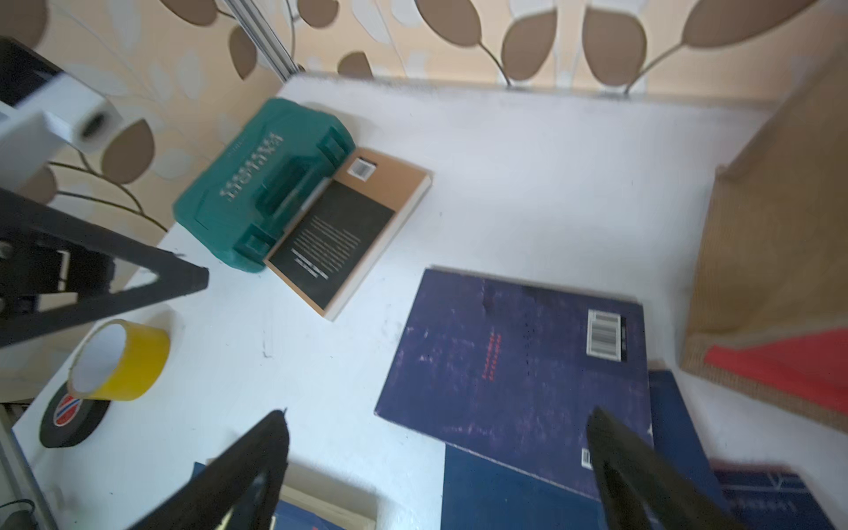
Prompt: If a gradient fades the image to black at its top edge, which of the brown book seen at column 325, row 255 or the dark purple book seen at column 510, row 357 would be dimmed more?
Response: the brown book

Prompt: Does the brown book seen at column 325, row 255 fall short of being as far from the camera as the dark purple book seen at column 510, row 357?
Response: no

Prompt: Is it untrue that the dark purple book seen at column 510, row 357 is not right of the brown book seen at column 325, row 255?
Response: yes

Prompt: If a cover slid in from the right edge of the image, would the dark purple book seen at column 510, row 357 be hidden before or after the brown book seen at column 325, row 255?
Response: before

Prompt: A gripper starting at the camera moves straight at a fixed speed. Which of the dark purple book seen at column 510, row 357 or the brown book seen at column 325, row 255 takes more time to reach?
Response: the brown book

